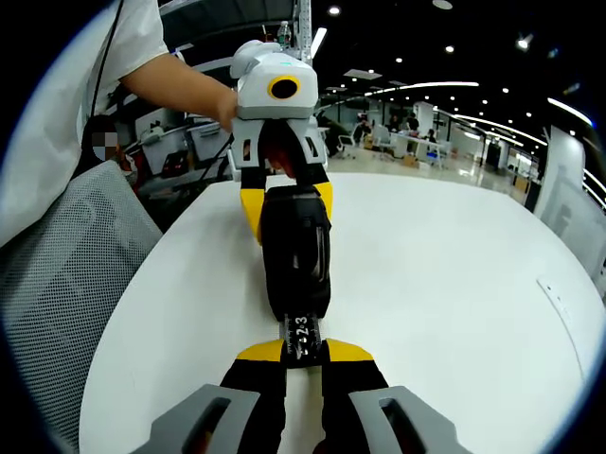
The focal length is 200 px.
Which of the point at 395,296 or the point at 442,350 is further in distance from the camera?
the point at 395,296

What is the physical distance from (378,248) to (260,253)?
5.63 inches

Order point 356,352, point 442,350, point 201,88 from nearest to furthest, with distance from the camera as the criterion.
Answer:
1. point 356,352
2. point 442,350
3. point 201,88

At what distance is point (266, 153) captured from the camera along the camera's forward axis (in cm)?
21.5

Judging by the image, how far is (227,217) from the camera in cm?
32.1

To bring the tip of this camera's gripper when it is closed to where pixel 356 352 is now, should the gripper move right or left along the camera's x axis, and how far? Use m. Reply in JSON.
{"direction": "right", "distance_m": 0.021}

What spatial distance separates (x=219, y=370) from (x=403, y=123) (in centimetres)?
615.6

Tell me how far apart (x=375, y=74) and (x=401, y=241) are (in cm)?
600.6

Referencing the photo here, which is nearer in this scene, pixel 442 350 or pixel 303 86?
pixel 442 350

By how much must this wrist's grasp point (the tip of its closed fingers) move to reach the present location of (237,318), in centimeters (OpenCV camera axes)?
(-6.2, 0.5, 3.0)

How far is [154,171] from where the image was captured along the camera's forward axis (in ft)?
3.51

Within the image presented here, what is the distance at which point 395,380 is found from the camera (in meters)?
0.10

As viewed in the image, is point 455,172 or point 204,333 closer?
point 204,333

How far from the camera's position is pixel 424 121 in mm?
4067

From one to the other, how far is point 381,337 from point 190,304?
173 mm

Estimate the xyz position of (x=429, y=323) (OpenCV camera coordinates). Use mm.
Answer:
(107, 72, 138)

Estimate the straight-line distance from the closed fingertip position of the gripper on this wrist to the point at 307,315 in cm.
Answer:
1.5

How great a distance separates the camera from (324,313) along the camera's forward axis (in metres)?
0.15

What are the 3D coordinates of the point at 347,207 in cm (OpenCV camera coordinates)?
(7.2, -5.6, 34.0)

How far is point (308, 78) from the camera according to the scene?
0.441ft

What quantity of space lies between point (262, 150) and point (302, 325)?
179 millimetres

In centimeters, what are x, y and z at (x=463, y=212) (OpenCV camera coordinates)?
(33.8, -5.9, 32.9)

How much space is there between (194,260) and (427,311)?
261mm

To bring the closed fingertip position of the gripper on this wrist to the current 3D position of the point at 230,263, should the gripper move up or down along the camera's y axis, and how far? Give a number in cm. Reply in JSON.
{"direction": "up", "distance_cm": 3.5}

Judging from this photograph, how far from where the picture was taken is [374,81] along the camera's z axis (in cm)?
406.6

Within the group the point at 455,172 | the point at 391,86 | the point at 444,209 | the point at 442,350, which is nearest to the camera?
the point at 442,350

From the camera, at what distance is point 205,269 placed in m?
0.21
